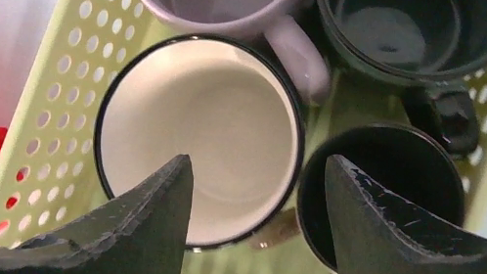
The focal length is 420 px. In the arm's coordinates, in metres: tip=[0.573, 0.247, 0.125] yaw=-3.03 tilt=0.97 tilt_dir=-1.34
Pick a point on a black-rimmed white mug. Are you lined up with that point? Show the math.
Black-rimmed white mug: at (201, 102)
Spot straight below the gripper: (271, 159)
Offset right in the picture ~ -0.031 m
Offset up in the picture ~ 0.026 m
Picture right, in the arm's axes = (cos(yaw), sin(yaw)) = (cos(-3.03), sin(-3.03)) = (-0.994, -0.111)
Picture up, in the arm's axes = (-sin(yaw), cos(yaw)) = (0.111, -0.994)
Move = offset right * picture right + offset up * picture up = -0.031 * (-0.994, -0.111) + 0.026 * (0.111, -0.994) = (0.034, -0.022) m
New position = tip + move = (0.573, 0.247) + (0.034, -0.022) = (0.607, 0.225) m
Length of the move = sqrt(0.034**2 + (-0.022)**2) = 0.040 m
Lined up (within 0.02 m)? 0.040 >= 0.02, so no
